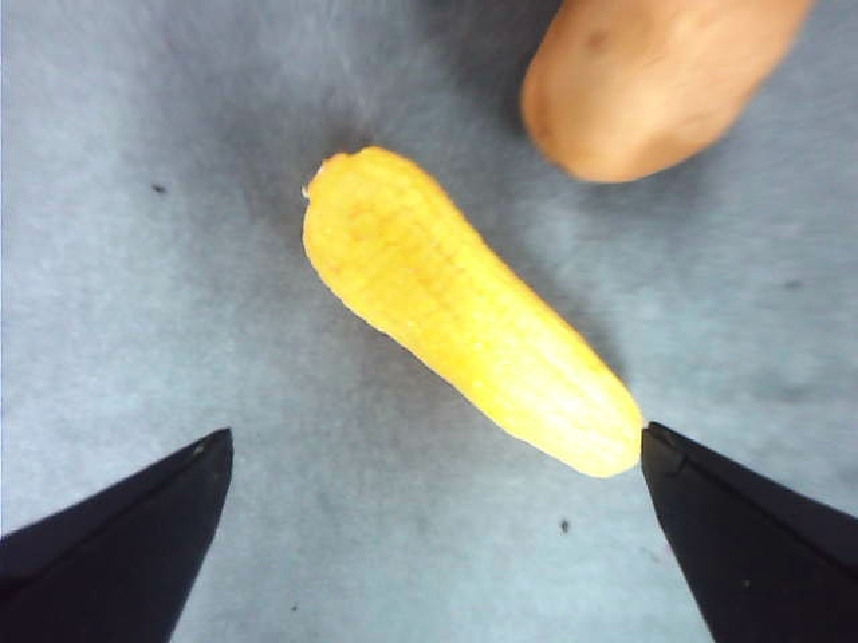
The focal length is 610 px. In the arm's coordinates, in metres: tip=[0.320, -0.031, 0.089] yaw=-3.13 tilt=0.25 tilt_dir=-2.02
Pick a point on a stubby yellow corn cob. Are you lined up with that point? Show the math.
Stubby yellow corn cob: pixel (463, 307)
Where the gripper would land: (413, 370)
Offset right in the image ~ 0.011 m
Offset up in the image ~ 0.026 m
Image right, in the arm's axes = (cos(yaw), sin(yaw)) = (cos(-3.13), sin(-3.13)) = (-1.000, -0.012)
Image up, in the arm's axes = (-sin(yaw), cos(yaw)) = (0.012, -1.000)
Move = offset right * image right + offset up * image up = 0.011 * (-1.000, -0.012) + 0.026 * (0.012, -1.000) = (-0.011, -0.026) m
Target = tip + move = (0.320, -0.031) + (-0.011, -0.026) = (0.309, -0.057) m
Length of the move = sqrt((-0.011)**2 + (-0.026)**2) = 0.028 m
Lined up (within 0.02 m)? 0.028 >= 0.02, so no
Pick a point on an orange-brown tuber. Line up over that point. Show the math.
Orange-brown tuber: pixel (650, 79)
Where the gripper would land: (413, 370)
Offset right in the image ~ 0.057 m
Offset up in the image ~ 0.083 m
Image right, in the arm's axes = (cos(yaw), sin(yaw)) = (cos(-3.13), sin(-3.13)) = (-1.000, -0.012)
Image up, in the arm's axes = (-sin(yaw), cos(yaw)) = (0.012, -1.000)
Move = offset right * image right + offset up * image up = 0.057 * (-1.000, -0.012) + 0.083 * (0.012, -1.000) = (-0.056, -0.084) m
Target = tip + move = (0.320, -0.031) + (-0.056, -0.084) = (0.264, -0.115) m
Length of the move = sqrt((-0.056)**2 + (-0.084)**2) = 0.101 m
Lined up before moving (within 0.02 m)? 0.101 >= 0.02, so no
